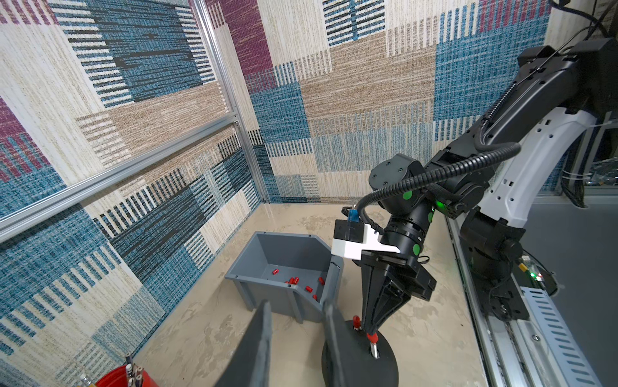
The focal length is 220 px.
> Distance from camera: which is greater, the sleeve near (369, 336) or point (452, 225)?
point (452, 225)
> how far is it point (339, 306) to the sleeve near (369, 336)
19.6 cm
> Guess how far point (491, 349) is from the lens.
37.2 cm
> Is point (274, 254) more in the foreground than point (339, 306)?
no
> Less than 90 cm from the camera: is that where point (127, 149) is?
yes
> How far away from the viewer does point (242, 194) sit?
93.4 cm
